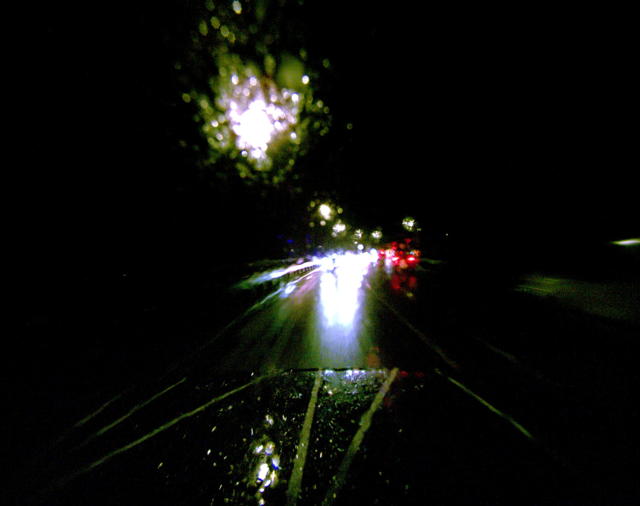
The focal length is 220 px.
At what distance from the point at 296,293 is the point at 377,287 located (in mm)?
3630

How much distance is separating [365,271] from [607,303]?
616 inches

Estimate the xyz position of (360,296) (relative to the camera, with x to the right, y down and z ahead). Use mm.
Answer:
(1462, 1507, 8362)

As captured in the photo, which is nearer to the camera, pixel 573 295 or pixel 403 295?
pixel 573 295

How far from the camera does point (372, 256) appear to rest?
2644 inches

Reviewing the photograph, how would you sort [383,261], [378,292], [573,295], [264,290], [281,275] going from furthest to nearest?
[383,261], [281,275], [264,290], [378,292], [573,295]

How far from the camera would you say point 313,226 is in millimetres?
37424

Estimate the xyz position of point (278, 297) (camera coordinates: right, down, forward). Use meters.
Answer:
(-1.69, 1.65, 8.83)

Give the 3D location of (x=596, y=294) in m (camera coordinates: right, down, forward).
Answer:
(4.10, 0.57, 3.34)

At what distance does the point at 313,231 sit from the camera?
37.4 meters

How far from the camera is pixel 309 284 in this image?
12089mm

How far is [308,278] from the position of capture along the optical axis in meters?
15.0

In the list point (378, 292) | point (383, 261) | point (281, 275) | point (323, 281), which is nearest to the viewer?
point (378, 292)

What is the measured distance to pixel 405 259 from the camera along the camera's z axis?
16.0 meters

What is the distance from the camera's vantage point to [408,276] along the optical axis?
52.0 ft

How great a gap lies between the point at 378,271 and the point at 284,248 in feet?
68.4

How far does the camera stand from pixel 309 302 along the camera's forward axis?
299 inches

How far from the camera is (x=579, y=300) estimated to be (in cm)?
355

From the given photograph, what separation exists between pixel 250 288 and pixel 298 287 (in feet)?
12.1

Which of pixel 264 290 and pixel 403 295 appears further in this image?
pixel 264 290

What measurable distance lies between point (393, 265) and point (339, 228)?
1815 inches

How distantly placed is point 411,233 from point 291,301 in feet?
221
